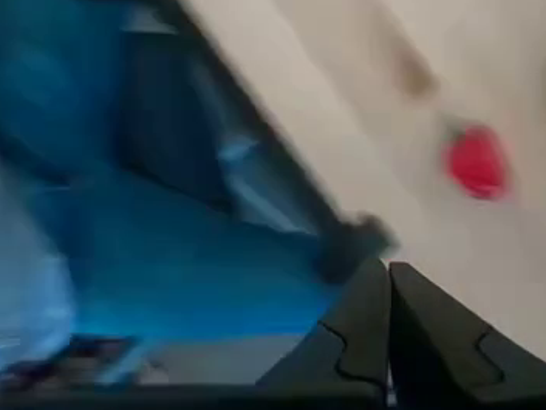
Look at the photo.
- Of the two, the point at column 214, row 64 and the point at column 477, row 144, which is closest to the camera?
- The point at column 477, row 144.
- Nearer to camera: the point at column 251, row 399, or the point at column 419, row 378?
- The point at column 251, row 399 is nearer.
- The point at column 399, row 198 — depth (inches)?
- Around 10.6 inches.
